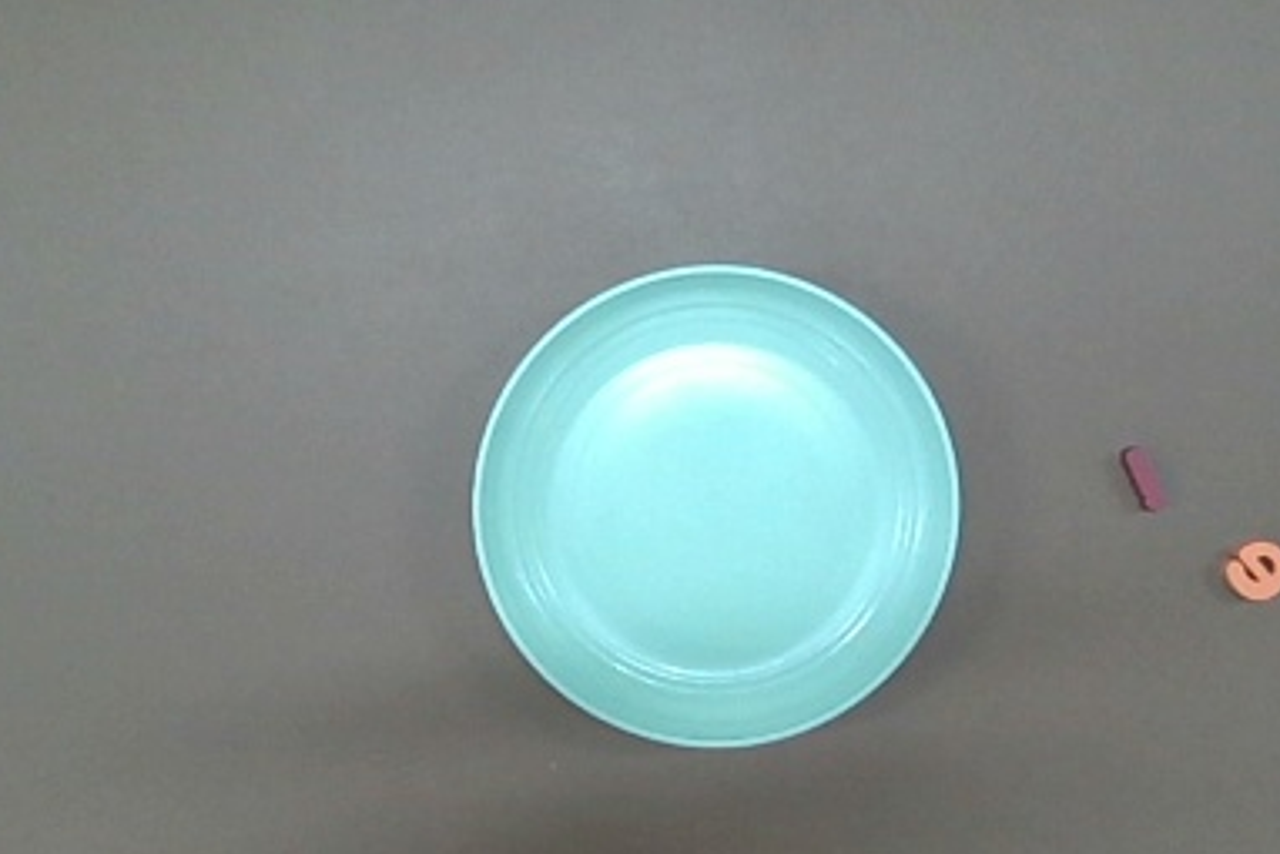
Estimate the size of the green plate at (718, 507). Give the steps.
True span ≈ 19.7 cm
Opposite edges: (501, 399), (933, 615)
Span in pixels = sqrt((933 - 501)^2 + (615 - 399)^2) = 483 px
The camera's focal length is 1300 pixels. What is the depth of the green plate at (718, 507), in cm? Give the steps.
Distance from the camera = focal length * true span / span in pixels = 1300 * 19.7 / 483 = 53.0 cm
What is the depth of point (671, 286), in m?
0.522
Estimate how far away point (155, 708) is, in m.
0.559
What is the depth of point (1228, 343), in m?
0.548
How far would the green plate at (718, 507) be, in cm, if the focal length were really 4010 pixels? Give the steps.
Distance from the camera = focal length * true span / span in pixels = 4010 * 19.7 / 483 = 163.6 cm
